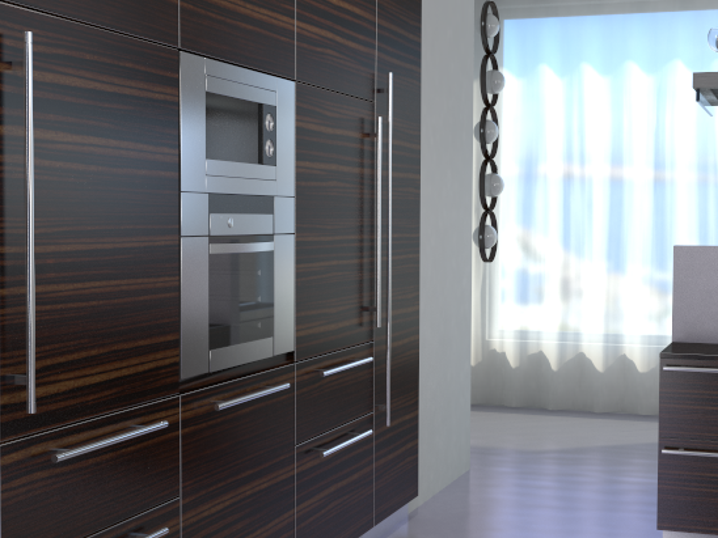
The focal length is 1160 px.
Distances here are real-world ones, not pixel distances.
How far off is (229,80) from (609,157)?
5084mm

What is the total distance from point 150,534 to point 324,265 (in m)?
1.47

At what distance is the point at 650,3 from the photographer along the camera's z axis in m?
8.11

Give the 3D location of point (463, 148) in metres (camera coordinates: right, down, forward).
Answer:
(0.57, -0.65, 6.29)

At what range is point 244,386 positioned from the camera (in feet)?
12.5

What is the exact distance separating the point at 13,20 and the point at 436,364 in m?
3.60

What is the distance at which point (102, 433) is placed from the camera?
3060 millimetres

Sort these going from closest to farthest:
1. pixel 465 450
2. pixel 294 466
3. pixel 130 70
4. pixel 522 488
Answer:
pixel 130 70
pixel 294 466
pixel 522 488
pixel 465 450

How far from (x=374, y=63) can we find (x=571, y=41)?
3.90 m

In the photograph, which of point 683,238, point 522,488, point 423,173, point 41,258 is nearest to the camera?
point 41,258

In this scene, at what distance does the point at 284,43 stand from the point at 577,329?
4939 millimetres

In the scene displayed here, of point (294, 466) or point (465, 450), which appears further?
point (465, 450)

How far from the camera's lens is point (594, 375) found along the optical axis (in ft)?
27.5

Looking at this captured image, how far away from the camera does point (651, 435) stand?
755 centimetres

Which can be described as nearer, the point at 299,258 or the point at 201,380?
the point at 201,380

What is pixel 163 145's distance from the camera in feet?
10.9

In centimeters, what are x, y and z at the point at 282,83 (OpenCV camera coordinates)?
(-26, -64, 402)

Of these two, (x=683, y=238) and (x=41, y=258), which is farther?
(x=683, y=238)

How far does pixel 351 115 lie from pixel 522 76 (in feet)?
13.5

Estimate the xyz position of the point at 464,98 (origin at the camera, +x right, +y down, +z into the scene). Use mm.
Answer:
(574, -926, 6297)

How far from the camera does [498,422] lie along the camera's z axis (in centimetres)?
805

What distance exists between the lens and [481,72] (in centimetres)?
741

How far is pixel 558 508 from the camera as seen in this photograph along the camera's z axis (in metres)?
5.64
